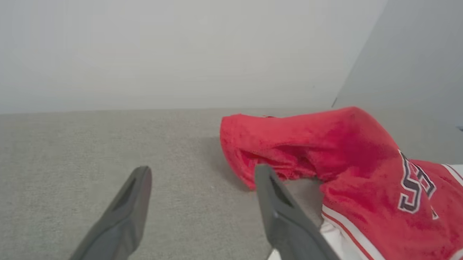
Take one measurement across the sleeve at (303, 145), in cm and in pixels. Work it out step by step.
Physical span ≈ 18.0 cm
Opposite edges: (224, 153), (390, 137)
Span in the image = √((390 - 224)² + (153 - 137)²) = 167 px
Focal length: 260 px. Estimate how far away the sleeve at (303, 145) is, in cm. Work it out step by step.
Depth = focal length · physical span / span in the image = 260 · 18.0 / 167 = 28.0 cm
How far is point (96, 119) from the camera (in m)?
0.378
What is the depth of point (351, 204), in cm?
26.3
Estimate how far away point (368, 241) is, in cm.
23.9
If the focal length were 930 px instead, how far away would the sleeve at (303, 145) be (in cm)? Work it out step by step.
Depth = focal length · physical span / span in the image = 930 · 18.0 / 167 = 100.2 cm
